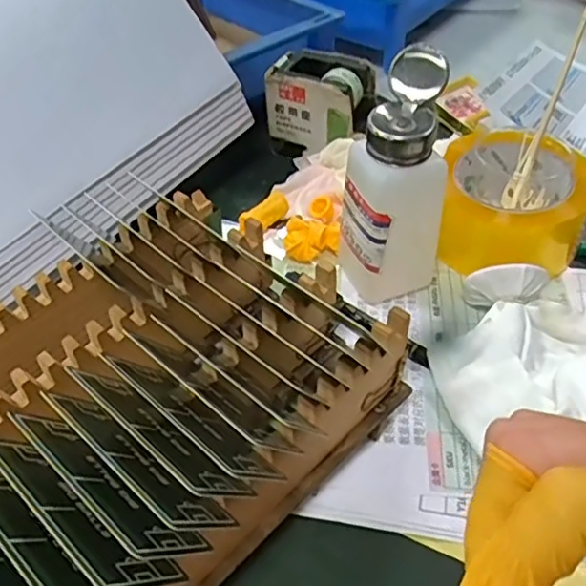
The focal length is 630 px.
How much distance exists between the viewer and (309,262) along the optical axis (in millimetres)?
454

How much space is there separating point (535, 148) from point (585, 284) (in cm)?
10.3

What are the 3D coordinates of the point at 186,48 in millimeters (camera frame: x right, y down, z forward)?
(-79, -183, 467)

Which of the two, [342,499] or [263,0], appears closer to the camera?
[342,499]

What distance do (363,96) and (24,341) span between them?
0.317 m

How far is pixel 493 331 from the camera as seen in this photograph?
1.194ft

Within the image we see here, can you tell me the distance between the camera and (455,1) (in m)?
0.735

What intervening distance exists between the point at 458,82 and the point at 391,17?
8.9cm

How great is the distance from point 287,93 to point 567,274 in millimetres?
255

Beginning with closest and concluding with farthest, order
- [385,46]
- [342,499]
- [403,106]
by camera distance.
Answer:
1. [342,499]
2. [403,106]
3. [385,46]

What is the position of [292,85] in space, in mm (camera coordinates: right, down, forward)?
(0, -165, 499)

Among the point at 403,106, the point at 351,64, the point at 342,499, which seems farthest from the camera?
the point at 351,64

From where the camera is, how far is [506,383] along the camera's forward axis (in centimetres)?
34.6

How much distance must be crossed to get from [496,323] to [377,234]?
0.088m

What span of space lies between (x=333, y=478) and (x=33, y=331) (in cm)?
18.1

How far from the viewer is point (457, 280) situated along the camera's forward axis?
443mm

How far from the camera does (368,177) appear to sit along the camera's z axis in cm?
37.4

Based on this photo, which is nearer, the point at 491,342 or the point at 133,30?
the point at 491,342

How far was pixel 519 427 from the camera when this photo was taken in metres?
0.180

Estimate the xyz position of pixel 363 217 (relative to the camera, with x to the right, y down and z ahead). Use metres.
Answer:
(0.043, -0.047, 0.386)

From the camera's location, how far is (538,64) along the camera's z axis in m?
0.596

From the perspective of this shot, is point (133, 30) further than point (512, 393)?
Yes

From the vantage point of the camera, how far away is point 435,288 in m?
0.438
